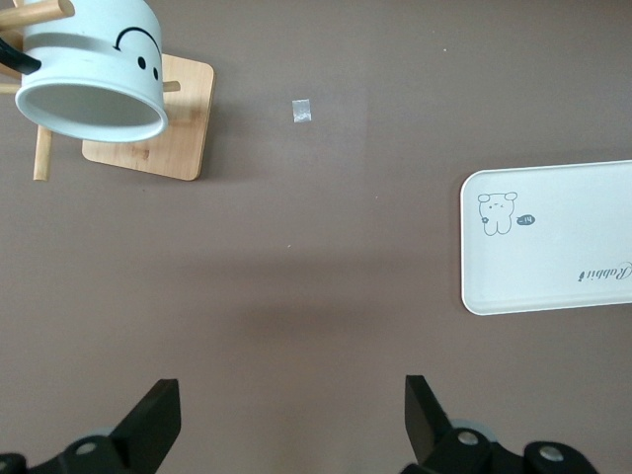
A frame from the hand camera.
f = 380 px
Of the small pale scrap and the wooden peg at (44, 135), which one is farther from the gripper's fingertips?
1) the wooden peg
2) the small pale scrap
2)
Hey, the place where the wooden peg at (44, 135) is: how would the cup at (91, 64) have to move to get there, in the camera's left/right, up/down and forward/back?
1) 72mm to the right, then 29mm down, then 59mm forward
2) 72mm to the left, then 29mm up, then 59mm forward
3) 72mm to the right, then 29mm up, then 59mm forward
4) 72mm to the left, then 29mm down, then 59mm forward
4)
